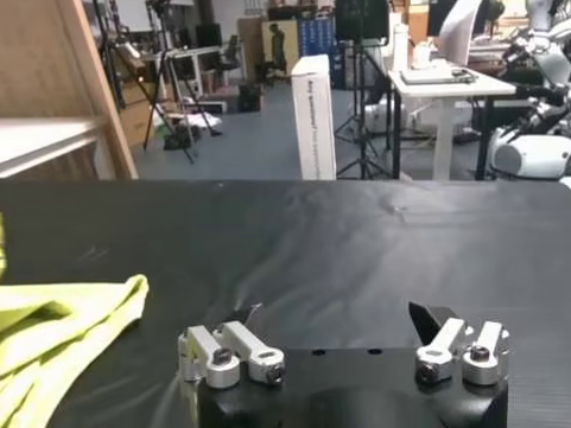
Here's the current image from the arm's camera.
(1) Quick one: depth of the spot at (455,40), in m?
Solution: Approximately 2.22 meters
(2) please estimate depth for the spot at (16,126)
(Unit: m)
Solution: Approximately 1.30 meters
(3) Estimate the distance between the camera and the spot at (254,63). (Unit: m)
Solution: Approximately 5.82 meters
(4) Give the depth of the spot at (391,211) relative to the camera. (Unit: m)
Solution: Approximately 0.51 meters
